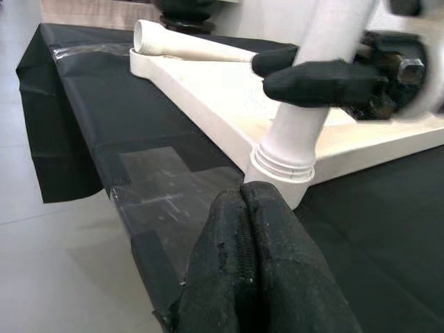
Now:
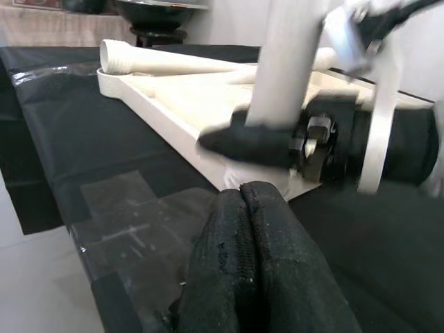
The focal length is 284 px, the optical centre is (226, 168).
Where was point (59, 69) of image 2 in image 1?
[96, 47]
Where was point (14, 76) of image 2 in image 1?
[55, 51]
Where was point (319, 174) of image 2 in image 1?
moved
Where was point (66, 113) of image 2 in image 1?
[104, 88]
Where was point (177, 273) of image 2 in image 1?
hidden
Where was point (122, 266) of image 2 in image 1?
[159, 227]
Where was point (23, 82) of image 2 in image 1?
[64, 57]
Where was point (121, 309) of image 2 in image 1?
[159, 263]
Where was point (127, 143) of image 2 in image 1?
[161, 120]
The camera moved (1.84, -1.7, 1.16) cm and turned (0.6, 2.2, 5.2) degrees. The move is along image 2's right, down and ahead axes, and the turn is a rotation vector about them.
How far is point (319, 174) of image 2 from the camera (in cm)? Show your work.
In image 1: it moved, so can't triangulate
Depth ≈ 18.6 cm
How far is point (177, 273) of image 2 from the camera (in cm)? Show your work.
In image 1: hidden, so can't triangulate
Depth ≈ 19.2 cm
